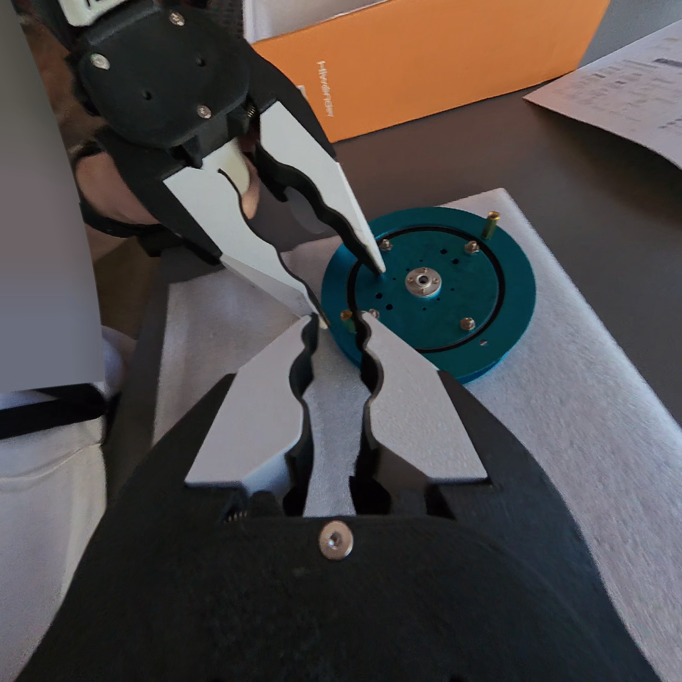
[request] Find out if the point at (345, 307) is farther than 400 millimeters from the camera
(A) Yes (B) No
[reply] B
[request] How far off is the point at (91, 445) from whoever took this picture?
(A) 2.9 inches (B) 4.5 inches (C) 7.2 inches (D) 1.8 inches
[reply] C
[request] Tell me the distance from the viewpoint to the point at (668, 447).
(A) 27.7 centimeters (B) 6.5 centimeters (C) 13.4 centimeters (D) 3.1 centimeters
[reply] C
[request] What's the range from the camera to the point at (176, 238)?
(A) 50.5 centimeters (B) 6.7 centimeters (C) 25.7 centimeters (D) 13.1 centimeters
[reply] C
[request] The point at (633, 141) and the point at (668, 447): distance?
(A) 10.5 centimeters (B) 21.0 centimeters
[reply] B
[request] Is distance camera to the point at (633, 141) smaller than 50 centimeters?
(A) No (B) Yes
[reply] B
